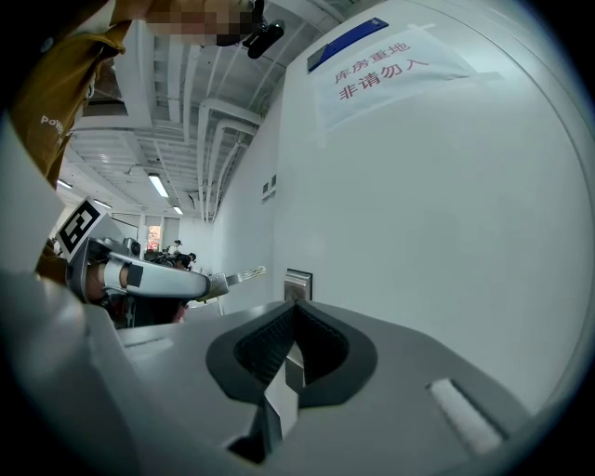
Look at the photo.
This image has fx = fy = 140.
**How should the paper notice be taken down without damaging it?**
Peel the tape off slowly

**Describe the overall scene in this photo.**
A fisheye view looks past a grey gripper with black jaws toward a large white surface that has a paper notice with red Chinese writing and a blue sign on it. On the left, a person in a brown top is partly visible near a second device carrying a black-and-white square marker. Behind them is a bright indoor room with exposed white pipes and ceiling lights.

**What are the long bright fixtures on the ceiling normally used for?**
Lighting the room

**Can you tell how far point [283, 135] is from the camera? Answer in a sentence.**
In camera coordinates, point [283, 135] has a depth of 0.363 metres.

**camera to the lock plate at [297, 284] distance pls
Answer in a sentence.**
The depth of the lock plate at [297, 284] is 0.264 metres.

